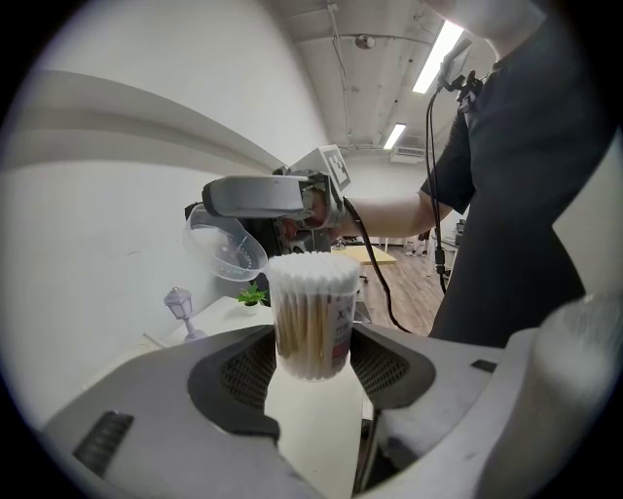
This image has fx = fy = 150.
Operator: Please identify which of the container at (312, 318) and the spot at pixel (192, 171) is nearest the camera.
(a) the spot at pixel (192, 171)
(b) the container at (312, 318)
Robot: (b) the container at (312, 318)
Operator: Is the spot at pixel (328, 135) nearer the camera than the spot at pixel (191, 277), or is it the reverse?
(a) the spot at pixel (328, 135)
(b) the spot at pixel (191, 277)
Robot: (b) the spot at pixel (191, 277)
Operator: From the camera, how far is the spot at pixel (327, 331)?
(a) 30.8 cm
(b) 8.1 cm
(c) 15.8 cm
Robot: (b) 8.1 cm
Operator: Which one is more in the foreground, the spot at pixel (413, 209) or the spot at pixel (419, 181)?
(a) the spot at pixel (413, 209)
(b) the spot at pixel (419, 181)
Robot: (a) the spot at pixel (413, 209)
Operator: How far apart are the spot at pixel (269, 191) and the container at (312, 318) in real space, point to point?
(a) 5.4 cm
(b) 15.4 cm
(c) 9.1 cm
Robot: (c) 9.1 cm
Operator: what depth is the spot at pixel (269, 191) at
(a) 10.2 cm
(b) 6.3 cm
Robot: (a) 10.2 cm
